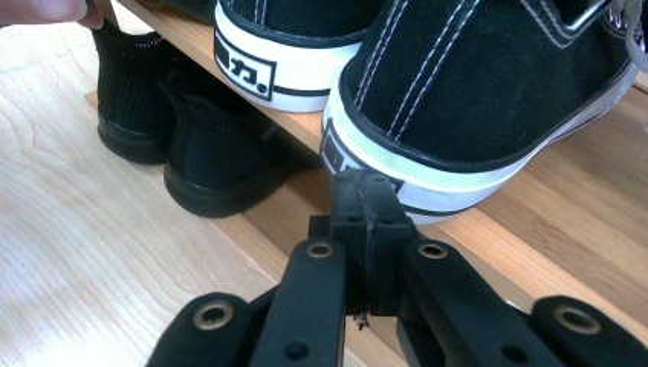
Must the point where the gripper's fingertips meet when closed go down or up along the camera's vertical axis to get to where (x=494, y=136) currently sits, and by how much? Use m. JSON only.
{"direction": "up", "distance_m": 0.021}

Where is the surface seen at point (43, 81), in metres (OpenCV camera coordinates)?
(-0.314, -0.113, 0.369)

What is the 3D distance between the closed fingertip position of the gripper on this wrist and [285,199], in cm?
22.9

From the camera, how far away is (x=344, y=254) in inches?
2.83

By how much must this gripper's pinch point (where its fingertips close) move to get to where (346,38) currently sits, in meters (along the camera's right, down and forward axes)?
(-0.001, -0.059, 0.009)

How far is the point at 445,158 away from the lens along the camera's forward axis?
111 mm

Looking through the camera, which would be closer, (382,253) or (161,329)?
(382,253)

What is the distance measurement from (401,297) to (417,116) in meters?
0.058

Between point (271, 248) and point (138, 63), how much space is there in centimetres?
18.6

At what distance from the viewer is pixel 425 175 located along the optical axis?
113 millimetres

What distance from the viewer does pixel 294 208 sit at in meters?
0.332

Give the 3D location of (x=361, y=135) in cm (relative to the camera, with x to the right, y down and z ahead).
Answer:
(1.3, -1.7, 11.8)

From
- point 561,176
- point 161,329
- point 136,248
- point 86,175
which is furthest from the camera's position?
point 86,175

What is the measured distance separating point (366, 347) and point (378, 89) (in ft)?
0.747

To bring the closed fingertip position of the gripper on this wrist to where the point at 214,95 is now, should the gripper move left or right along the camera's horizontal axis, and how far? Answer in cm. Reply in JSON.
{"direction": "left", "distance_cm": 8.5}

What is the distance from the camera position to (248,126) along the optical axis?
0.261 m

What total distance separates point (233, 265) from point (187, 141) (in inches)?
4.50

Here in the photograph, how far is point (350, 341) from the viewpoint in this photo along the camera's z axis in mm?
268

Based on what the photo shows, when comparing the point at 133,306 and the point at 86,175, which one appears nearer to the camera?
the point at 133,306

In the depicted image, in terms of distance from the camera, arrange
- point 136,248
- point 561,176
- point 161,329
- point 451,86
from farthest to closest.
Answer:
point 136,248 → point 161,329 → point 561,176 → point 451,86

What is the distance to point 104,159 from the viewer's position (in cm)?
32.8

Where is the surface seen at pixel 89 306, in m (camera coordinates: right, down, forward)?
(-0.180, 0.095, 0.253)

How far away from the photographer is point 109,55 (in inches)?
9.94

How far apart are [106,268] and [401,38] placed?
0.287 m

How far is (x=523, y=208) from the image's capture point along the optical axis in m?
0.142

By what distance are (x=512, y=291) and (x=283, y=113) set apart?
0.366ft

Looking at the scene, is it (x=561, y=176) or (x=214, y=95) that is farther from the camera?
(x=214, y=95)
